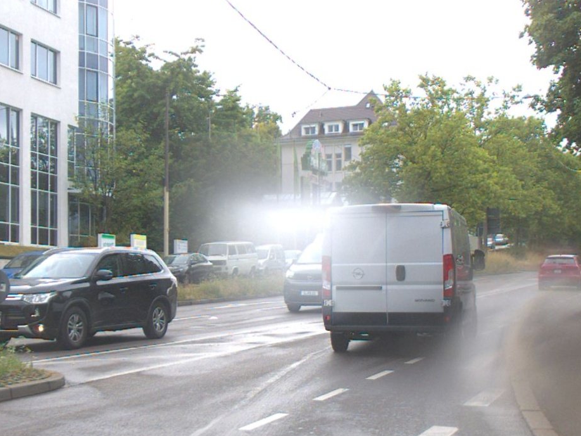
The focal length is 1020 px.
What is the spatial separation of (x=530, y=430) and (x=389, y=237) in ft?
20.0

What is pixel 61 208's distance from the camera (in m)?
50.4

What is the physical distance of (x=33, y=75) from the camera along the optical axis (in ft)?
159

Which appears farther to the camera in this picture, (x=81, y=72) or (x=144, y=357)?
(x=81, y=72)

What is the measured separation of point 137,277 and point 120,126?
122ft

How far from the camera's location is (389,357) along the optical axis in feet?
49.0

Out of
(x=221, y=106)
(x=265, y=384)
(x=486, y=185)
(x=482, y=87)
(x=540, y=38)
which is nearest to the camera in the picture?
(x=265, y=384)

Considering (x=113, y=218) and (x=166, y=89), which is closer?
(x=113, y=218)

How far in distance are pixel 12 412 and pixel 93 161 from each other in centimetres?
4188

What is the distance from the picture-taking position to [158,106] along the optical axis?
2529 inches

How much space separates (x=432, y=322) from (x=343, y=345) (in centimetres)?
155

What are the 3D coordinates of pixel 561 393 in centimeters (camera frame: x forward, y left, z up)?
(1114, -289, -179)

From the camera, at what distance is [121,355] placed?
49.6ft

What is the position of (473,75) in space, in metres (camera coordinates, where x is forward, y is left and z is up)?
(77.96, -13.60, 10.10)

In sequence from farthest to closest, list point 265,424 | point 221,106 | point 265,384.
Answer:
point 221,106, point 265,384, point 265,424

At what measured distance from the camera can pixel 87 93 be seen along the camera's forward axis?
179 ft

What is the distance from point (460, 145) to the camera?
187 ft

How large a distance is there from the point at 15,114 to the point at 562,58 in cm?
2949

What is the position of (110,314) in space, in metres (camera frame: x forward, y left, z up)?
(17.66, 3.14, -1.59)

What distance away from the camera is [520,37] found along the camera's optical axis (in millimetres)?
26586

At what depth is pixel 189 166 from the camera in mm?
60176

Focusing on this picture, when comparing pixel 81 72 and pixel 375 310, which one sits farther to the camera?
pixel 81 72

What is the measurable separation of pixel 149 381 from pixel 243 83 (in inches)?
2338
